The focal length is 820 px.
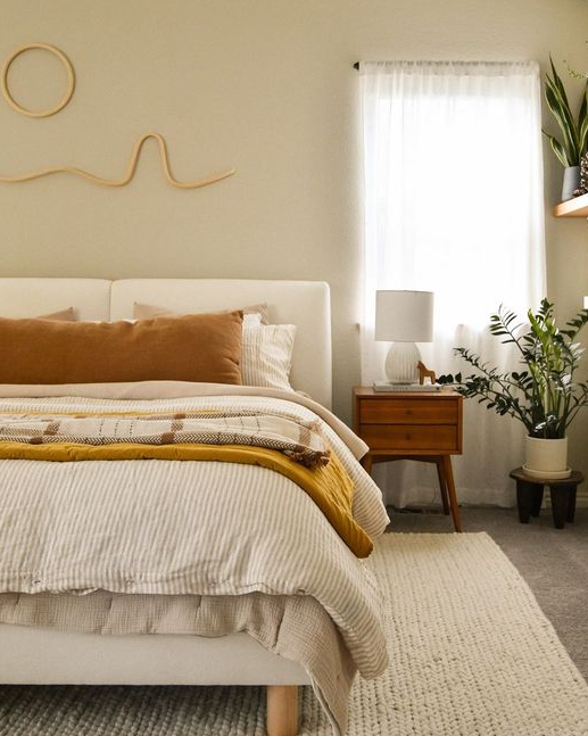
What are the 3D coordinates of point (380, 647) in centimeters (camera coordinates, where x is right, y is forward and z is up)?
(19, 183, -63)

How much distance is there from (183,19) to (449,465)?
2.46 metres

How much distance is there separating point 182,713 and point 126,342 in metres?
1.60

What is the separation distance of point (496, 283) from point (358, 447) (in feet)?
4.45

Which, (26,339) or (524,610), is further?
(26,339)

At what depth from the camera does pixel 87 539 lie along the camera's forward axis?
5.64 feet

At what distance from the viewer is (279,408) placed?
2609 millimetres

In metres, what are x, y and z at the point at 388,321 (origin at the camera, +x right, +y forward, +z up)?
(0.42, 3.63, 0.21)

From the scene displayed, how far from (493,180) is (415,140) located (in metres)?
0.42

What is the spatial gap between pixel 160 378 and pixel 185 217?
115 centimetres

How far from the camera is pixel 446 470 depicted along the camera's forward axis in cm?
359

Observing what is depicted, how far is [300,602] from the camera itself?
1713 millimetres

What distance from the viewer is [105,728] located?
1.88 m

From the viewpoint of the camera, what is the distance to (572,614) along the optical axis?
2.62 m

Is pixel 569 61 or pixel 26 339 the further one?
pixel 569 61

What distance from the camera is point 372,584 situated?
1.99 metres

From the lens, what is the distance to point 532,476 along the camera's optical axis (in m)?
3.69

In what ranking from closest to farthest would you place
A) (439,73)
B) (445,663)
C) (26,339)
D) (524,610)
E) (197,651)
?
(197,651) < (445,663) < (524,610) < (26,339) < (439,73)

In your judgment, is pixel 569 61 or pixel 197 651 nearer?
pixel 197 651

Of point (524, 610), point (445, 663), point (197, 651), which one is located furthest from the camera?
point (524, 610)

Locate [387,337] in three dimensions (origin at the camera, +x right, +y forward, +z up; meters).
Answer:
(0.41, 3.63, 0.14)

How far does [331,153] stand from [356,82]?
14.2 inches

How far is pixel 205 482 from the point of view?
1800mm
